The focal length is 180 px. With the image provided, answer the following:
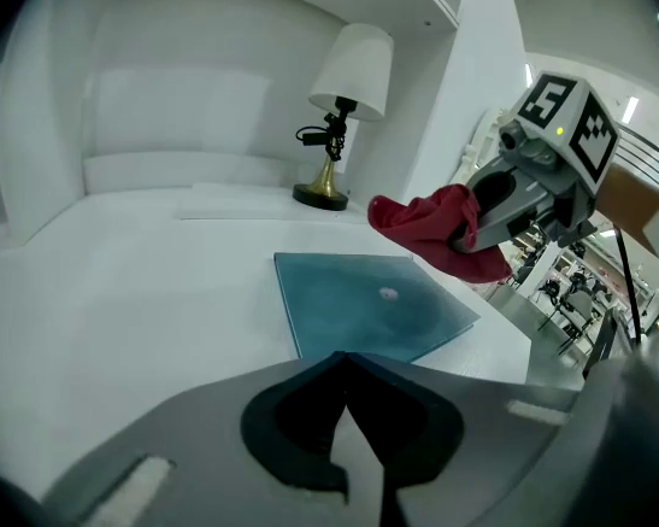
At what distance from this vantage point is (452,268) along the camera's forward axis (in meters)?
0.165

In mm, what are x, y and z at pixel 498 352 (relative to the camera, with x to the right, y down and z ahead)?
(190, 102, 145)

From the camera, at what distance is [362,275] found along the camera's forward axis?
0.199 metres

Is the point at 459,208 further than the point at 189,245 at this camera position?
No

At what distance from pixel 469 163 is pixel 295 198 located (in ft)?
3.128

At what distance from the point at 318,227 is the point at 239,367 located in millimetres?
253

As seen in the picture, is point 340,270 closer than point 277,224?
Yes

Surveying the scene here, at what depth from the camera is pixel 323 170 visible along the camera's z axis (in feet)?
1.227

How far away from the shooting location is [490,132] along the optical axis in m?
0.691

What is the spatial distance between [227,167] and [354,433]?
19.40 inches

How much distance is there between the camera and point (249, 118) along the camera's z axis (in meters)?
0.347

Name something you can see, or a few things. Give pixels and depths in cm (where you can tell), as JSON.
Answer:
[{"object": "white table", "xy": [135, 285]}, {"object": "red cloth", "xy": [436, 232], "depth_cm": 13.7}, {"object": "white shade", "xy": [354, 66]}, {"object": "blue notebook", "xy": [369, 303], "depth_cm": 16.2}]

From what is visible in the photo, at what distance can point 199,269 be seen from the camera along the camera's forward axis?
0.152 meters

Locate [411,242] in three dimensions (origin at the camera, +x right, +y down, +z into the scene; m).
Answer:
(0.073, -0.019, 0.152)

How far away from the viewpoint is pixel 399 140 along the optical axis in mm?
349

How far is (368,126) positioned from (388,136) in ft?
0.300

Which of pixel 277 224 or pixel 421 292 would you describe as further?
pixel 277 224

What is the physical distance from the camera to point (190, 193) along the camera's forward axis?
0.936 ft
